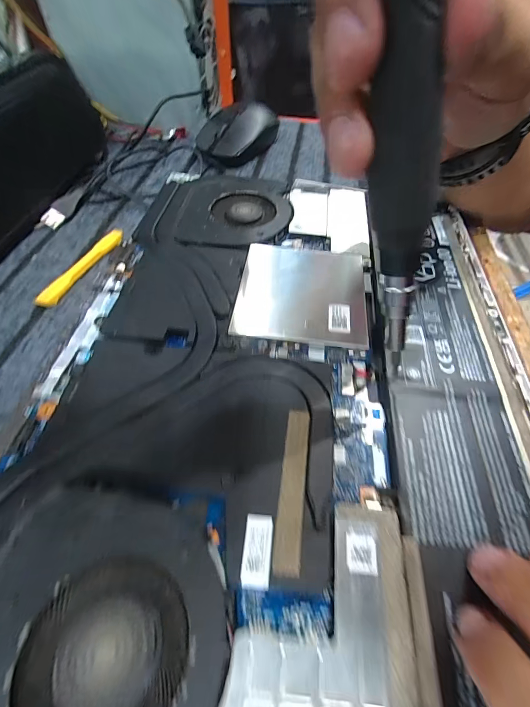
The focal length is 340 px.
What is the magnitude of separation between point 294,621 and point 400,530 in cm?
4.8

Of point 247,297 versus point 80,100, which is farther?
point 80,100

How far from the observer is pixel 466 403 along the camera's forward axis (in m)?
0.159

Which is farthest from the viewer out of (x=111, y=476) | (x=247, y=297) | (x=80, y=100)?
(x=80, y=100)

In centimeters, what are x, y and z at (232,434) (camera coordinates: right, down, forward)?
(-1.3, 3.5, 15.0)

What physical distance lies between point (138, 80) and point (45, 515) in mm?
404

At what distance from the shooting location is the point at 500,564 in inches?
4.23

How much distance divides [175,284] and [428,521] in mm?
173

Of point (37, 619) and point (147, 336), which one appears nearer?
point (37, 619)

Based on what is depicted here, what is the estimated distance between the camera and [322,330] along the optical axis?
0.596 feet

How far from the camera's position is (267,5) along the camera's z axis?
0.460 meters

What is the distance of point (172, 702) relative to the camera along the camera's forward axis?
0.102m

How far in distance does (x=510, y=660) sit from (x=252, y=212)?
257 millimetres

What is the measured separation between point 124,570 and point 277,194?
256 mm

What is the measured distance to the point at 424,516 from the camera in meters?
0.130

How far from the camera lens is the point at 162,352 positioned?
6.86 inches

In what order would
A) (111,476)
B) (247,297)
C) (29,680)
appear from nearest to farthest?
(29,680), (111,476), (247,297)

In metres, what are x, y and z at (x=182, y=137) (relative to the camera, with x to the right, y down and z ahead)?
(-0.089, -0.241, 0.367)

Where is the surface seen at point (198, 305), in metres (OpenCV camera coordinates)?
(-0.037, -0.028, 0.192)

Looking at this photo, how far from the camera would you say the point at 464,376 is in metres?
0.167

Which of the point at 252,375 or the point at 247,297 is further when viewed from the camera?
the point at 247,297

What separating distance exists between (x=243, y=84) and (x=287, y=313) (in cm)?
53.7

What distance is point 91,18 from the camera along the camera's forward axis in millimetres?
301
